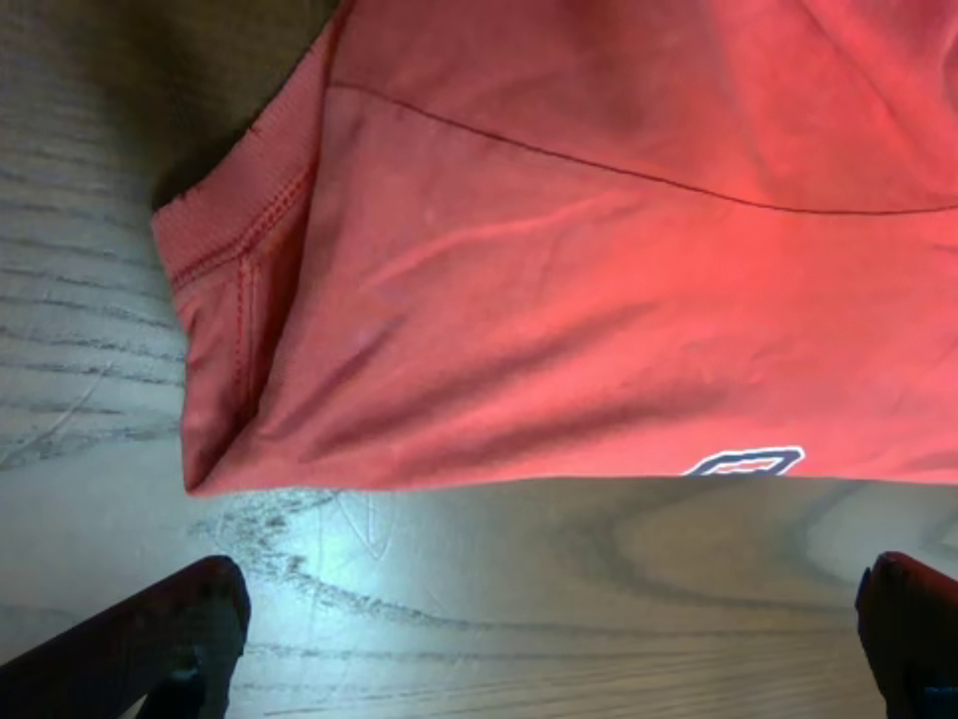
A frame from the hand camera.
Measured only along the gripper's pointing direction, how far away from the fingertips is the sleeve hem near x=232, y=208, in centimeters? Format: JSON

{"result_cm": 8.2}

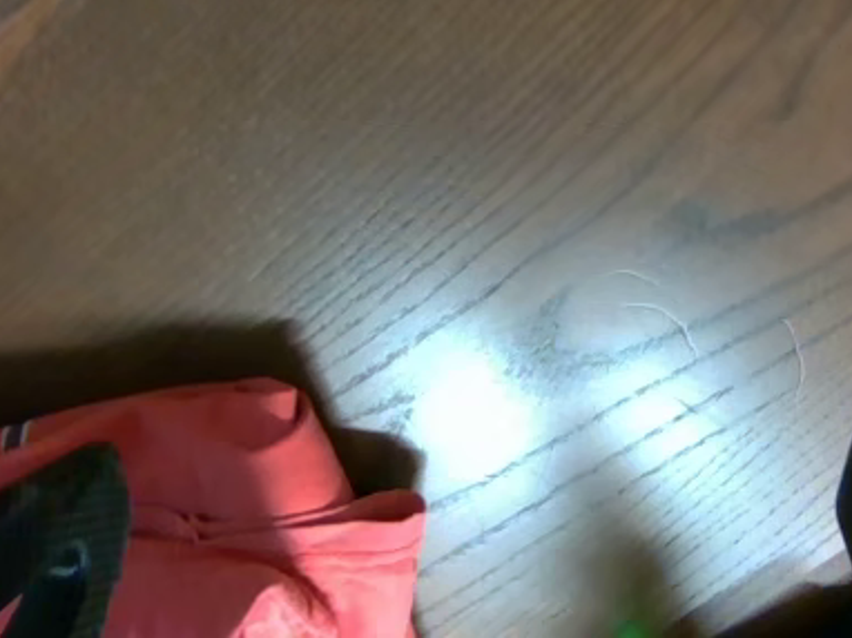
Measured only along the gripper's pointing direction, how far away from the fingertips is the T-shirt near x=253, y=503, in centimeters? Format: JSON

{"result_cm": 11.8}

